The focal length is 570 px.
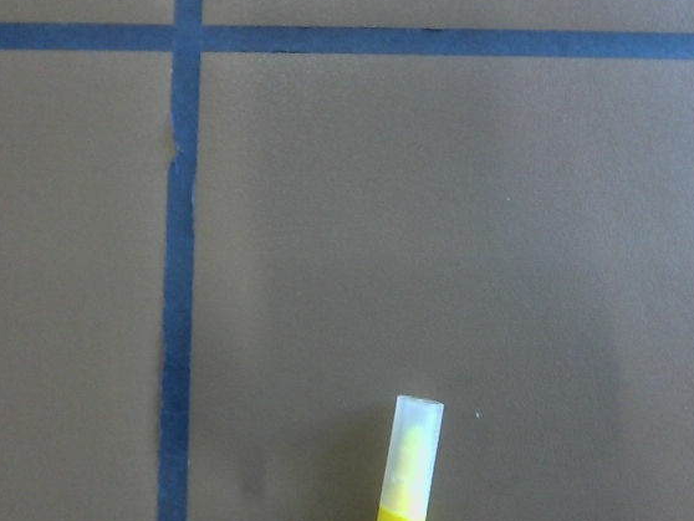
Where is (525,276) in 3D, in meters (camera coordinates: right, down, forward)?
(0.064, 0.006, 0.204)

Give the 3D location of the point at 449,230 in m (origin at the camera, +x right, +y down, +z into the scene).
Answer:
(0.037, -0.011, 0.205)

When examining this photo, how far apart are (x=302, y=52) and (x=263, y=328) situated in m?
0.101

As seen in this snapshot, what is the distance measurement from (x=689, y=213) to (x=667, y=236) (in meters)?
0.013

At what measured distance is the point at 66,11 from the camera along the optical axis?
209 mm

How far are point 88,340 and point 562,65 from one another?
0.196 metres

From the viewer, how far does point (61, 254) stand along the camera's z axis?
199mm

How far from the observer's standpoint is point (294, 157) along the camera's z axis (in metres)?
0.206

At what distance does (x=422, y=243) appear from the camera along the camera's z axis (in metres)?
0.204

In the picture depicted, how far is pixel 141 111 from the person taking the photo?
0.675 ft

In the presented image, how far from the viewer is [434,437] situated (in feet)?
0.622

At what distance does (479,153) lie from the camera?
20.8cm

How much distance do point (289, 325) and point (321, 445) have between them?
0.139ft

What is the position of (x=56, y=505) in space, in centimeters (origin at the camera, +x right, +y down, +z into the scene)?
(-9.6, 8.1, 19.1)

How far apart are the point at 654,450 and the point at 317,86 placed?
0.176 m

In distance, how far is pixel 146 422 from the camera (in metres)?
0.194

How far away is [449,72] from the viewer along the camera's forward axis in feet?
0.692

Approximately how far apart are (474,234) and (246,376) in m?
0.094
